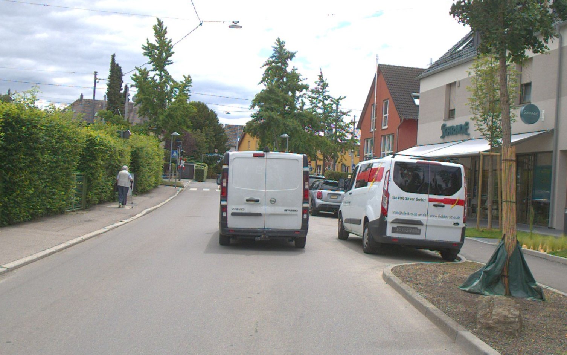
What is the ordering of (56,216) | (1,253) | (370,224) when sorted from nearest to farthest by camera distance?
(1,253)
(370,224)
(56,216)

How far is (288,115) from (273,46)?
6228mm

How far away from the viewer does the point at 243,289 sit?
7.89 metres

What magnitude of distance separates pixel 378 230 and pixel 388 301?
16.0ft

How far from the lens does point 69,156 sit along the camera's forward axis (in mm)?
17171

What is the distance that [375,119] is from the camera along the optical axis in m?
47.5

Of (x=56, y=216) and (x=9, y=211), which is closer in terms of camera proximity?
(x=9, y=211)

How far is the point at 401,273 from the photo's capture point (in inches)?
358

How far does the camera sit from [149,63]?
53.2 m

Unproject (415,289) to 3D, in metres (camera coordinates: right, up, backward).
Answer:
(1.67, -1.34, -7.66)

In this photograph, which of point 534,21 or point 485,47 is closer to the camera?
point 534,21

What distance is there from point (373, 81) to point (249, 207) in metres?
38.4

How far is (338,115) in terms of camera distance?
6209cm

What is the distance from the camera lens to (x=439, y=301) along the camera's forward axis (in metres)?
7.09

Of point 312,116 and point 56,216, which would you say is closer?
point 56,216

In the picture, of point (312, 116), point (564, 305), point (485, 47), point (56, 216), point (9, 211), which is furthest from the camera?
point (312, 116)

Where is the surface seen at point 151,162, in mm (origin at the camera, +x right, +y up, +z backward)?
(-7831, 844, -36039)

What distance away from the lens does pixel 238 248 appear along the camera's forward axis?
12.4 m

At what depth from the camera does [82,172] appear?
21.0 meters

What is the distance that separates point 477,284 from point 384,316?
177 centimetres

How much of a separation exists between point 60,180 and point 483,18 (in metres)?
13.0

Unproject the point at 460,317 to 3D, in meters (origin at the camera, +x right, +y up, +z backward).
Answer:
(1.81, -1.37, -6.23)

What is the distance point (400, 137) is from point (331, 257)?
32.9 metres
